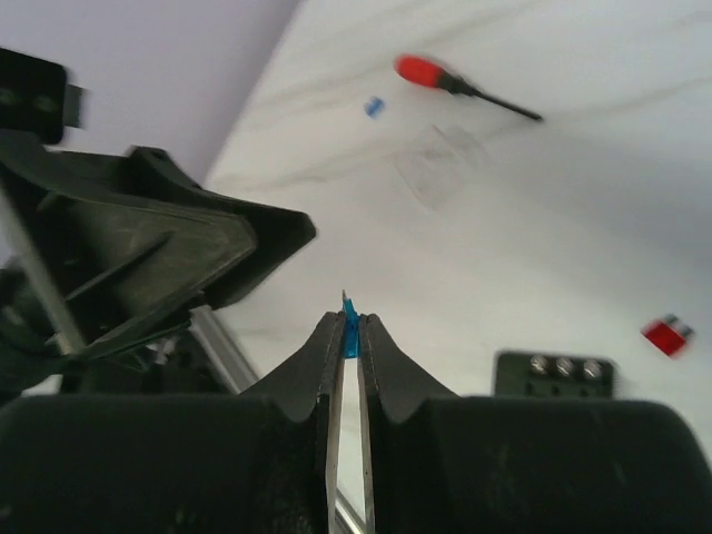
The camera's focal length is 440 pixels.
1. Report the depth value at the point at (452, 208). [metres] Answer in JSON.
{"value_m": 0.355}
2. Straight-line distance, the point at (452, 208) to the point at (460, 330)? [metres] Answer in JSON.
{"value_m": 0.101}
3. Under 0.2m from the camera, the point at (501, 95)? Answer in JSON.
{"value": false}
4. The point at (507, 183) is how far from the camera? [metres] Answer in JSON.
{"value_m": 0.329}
